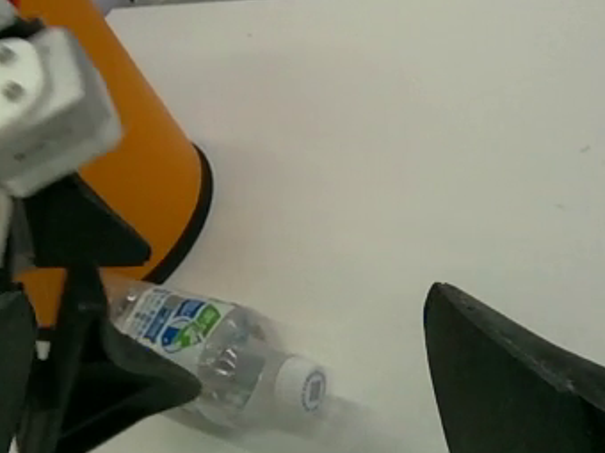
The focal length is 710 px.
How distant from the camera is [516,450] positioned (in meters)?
0.101

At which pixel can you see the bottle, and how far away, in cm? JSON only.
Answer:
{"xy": [212, 349], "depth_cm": 40.1}

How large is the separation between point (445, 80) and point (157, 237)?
0.259m

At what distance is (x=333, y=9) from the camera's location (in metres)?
0.702

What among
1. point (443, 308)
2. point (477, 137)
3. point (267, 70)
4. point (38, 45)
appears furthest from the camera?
point (267, 70)

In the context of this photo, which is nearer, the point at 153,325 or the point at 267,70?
the point at 153,325

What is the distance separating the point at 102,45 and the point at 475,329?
41.8cm

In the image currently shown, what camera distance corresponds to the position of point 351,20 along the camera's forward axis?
678mm

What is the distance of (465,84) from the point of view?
1.831ft

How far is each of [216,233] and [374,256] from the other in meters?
0.138

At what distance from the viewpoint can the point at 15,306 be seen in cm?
13.6

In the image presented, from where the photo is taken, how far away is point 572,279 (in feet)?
1.361

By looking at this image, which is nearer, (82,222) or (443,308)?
(443,308)

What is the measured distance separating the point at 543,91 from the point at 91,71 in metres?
0.388

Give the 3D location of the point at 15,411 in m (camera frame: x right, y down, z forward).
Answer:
(-0.057, 0.037, 0.135)

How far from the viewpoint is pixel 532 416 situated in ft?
0.311

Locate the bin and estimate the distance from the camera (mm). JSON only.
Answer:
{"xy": [146, 155], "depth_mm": 511}

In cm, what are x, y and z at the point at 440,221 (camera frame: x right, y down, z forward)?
(9.1, -0.4, 47.8)

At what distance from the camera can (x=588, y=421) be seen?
0.267 ft
